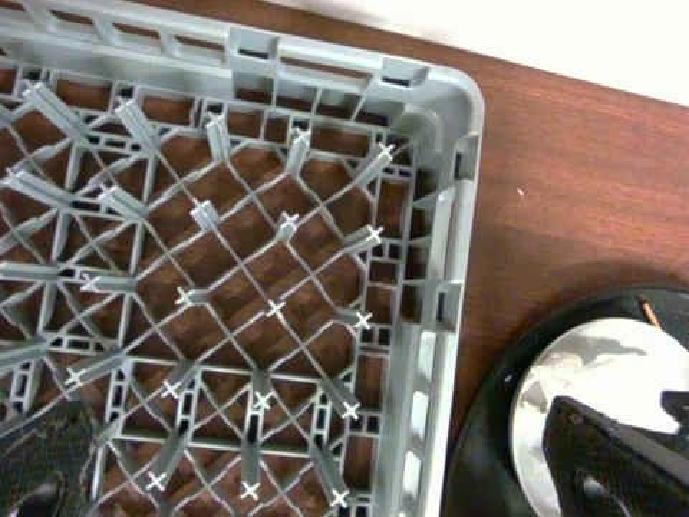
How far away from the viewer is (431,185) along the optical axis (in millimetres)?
364

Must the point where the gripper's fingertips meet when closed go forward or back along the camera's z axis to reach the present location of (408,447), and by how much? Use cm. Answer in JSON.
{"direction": "forward", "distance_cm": 21.0}

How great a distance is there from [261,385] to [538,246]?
0.858 ft

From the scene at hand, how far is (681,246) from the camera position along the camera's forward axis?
1.440 feet

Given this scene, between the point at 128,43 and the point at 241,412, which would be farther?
the point at 241,412

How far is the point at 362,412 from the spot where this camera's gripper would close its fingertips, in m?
0.275

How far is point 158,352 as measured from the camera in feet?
1.104

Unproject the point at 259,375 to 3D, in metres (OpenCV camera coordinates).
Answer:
(-0.063, 0.086, 0.342)

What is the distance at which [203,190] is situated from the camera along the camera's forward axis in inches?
13.90

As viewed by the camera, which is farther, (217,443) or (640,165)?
(640,165)

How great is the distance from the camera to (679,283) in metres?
0.435

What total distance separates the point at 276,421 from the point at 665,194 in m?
0.402

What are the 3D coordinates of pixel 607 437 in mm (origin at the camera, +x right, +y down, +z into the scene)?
(43, 29, 78)

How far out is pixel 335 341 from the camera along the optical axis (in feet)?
1.182

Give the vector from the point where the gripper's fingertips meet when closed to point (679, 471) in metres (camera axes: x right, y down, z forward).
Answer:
(0.052, -0.004, -0.029)

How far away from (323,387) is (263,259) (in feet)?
0.350

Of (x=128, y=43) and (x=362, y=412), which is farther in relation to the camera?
(x=362, y=412)

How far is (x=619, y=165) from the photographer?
43.3cm

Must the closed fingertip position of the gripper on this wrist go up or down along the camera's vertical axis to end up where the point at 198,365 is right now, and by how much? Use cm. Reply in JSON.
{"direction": "down", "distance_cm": 4.4}

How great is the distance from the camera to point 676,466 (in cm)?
6.8

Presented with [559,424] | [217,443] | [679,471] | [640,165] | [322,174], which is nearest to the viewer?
[679,471]

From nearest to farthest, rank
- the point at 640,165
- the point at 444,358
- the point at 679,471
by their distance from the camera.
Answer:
1. the point at 679,471
2. the point at 444,358
3. the point at 640,165

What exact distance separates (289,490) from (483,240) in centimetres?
25.2

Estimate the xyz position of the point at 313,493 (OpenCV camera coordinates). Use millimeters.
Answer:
(-23, 176, 347)

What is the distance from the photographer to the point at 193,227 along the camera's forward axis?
1.147 ft

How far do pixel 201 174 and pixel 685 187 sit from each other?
436 mm

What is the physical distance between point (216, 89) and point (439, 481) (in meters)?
0.302
